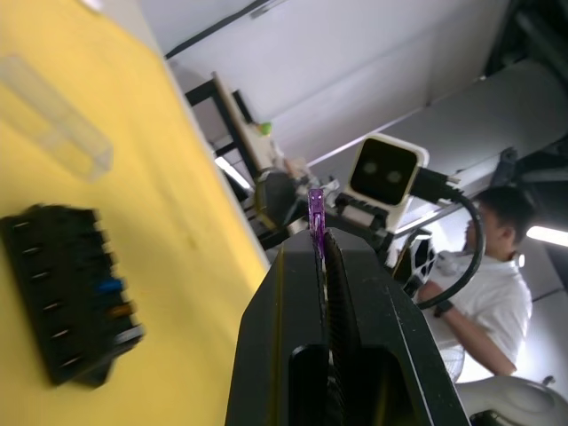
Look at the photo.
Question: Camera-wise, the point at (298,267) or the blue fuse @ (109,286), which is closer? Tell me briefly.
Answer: The point at (298,267) sits closer.

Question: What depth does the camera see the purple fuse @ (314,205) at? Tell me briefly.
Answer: I'd estimate 10.2cm.

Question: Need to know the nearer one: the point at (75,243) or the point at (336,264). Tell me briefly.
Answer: That would be the point at (336,264).

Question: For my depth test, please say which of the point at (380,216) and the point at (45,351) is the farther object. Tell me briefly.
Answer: The point at (380,216), by depth.

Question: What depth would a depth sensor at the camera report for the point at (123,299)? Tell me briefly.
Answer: The point at (123,299) sits about 19.9cm away.

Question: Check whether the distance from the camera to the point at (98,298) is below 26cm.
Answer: Yes

